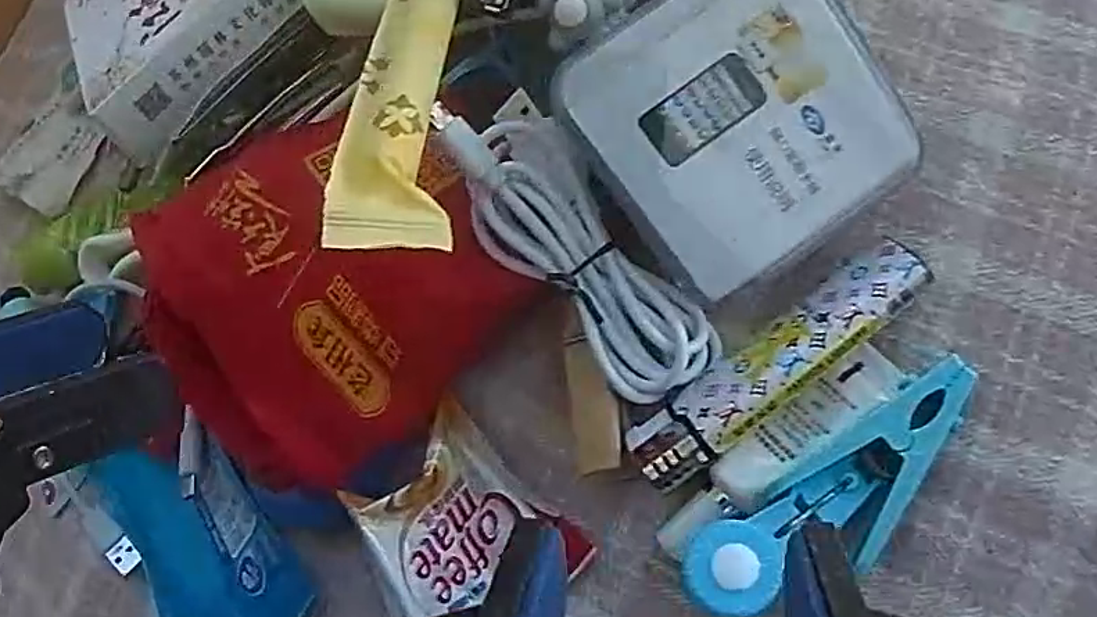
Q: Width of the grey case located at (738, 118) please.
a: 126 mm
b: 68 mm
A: b: 68 mm
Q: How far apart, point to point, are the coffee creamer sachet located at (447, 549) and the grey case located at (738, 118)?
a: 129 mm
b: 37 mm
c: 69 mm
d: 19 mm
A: a: 129 mm
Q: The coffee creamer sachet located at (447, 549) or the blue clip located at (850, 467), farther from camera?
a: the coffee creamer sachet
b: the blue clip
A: a: the coffee creamer sachet
